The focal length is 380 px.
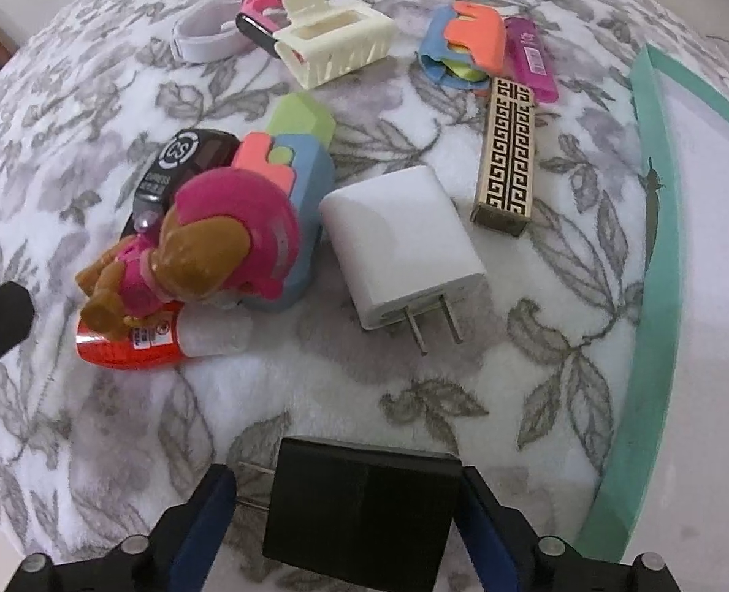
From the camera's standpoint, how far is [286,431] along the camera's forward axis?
3.87 inches

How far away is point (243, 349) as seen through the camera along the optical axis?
4.16 inches

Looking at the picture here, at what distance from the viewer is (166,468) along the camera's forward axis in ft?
0.318

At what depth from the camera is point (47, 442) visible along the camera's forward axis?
104 millimetres

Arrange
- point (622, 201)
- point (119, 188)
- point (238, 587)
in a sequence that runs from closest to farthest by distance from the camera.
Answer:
point (238, 587) → point (622, 201) → point (119, 188)

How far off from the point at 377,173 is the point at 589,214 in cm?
7.3

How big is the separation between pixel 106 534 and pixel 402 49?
22.7 centimetres

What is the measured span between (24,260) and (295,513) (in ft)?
0.594

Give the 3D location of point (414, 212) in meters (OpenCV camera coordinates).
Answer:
(0.014, -0.023, 0.100)

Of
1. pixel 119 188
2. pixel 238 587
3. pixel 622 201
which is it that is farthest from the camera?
pixel 119 188

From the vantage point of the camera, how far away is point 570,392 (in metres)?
0.095

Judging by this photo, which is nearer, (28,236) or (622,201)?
(622,201)

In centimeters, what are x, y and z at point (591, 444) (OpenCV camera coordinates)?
(6.7, 3.9, 8.9)

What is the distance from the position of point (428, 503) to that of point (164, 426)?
83 millimetres

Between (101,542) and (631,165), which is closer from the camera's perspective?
(101,542)

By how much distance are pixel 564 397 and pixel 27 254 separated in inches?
9.29

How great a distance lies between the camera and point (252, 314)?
0.109 meters

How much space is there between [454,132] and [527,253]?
51mm

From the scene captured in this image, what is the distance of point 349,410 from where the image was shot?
0.324ft

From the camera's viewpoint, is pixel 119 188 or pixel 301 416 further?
pixel 119 188

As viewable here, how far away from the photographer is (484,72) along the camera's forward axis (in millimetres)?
132

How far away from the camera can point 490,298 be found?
4.13 inches

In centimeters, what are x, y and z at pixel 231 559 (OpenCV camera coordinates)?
(-4.0, 7.8, 8.8)
